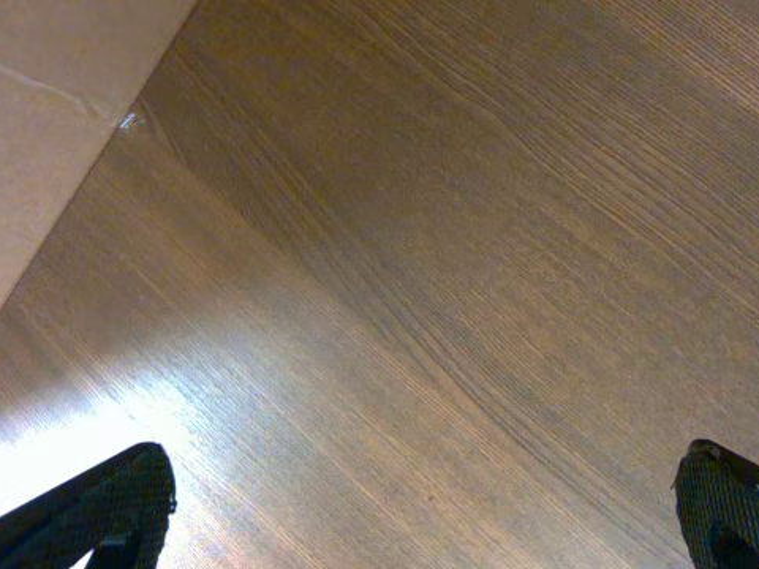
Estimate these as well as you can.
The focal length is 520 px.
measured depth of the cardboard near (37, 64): 360 mm
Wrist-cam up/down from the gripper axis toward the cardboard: Up
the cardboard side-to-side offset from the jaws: Left 281 mm
